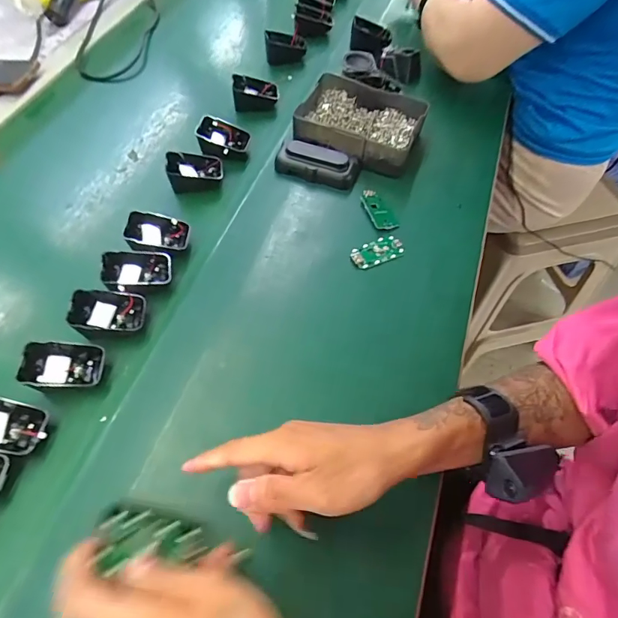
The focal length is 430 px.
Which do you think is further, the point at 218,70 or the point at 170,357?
the point at 218,70

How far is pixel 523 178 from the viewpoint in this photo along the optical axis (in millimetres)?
767

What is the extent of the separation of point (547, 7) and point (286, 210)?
448mm

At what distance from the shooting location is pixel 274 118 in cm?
66.6

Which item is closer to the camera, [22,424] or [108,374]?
[22,424]

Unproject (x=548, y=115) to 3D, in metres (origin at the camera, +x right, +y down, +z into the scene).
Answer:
(0.386, -0.311, 0.695)

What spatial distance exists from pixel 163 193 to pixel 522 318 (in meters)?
1.22

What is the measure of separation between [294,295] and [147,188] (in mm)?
267

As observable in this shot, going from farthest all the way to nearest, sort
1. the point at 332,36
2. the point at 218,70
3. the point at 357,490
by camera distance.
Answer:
1. the point at 218,70
2. the point at 332,36
3. the point at 357,490

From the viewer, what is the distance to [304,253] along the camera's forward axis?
50.4 cm

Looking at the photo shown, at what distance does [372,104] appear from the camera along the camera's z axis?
63.0 centimetres

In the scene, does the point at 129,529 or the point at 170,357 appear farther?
the point at 170,357

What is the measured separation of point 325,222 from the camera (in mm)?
531

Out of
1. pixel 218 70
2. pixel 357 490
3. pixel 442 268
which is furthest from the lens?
pixel 218 70

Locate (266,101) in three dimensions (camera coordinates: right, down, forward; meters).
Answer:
(-0.064, -0.315, 0.657)

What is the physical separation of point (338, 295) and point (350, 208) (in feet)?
0.43

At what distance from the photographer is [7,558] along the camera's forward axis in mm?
351

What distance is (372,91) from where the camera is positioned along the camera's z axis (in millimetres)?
623

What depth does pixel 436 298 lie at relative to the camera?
1.583ft

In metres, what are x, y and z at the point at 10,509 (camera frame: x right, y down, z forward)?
(-0.256, 0.173, 0.371)

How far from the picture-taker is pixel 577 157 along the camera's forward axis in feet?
2.43

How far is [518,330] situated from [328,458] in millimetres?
977

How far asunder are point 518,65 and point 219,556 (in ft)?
2.42
